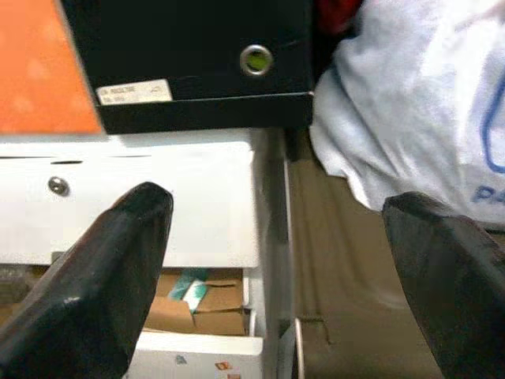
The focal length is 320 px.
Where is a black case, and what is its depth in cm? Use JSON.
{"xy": [198, 54], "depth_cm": 25.1}
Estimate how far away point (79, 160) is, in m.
0.334
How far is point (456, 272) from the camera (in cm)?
6.6
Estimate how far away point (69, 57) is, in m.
0.272
